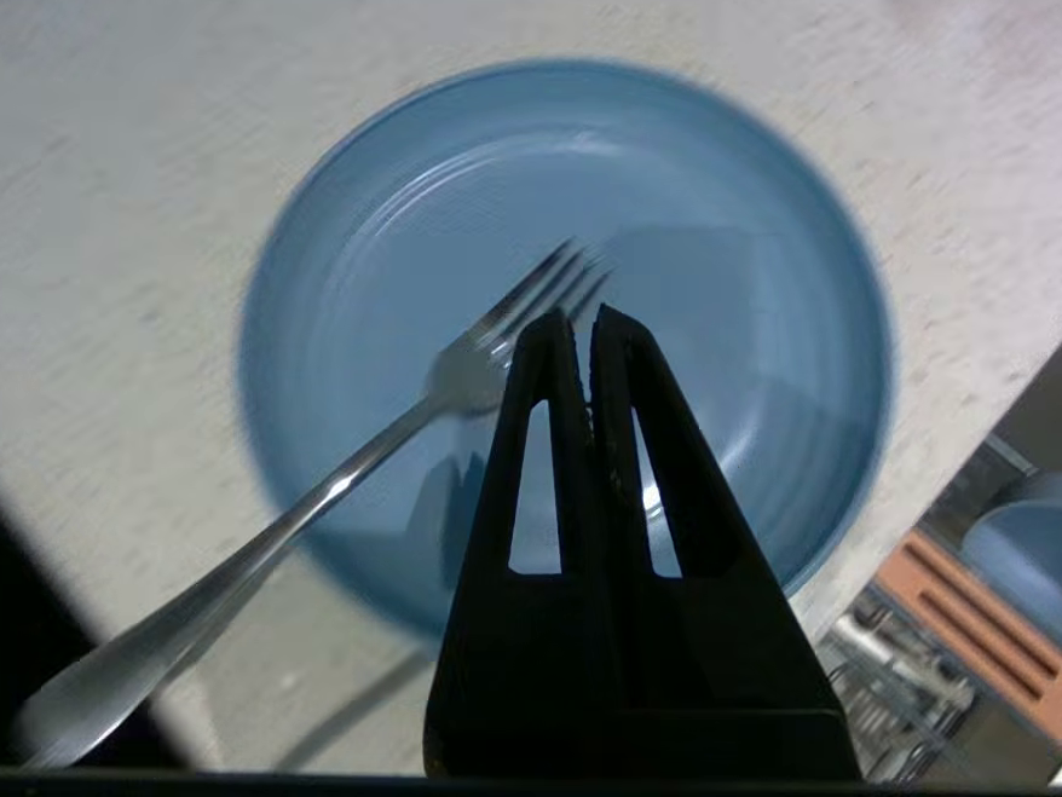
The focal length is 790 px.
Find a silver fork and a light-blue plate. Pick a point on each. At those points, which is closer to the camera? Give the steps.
Silver fork: at (94, 692), depth ≈ 22.9 cm
Light-blue plate: at (535, 154), depth ≈ 27.5 cm
Comparison: 22.9 < 27.5
Closer to the camera: silver fork
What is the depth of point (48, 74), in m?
0.322
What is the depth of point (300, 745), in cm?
23.6
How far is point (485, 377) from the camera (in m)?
0.261
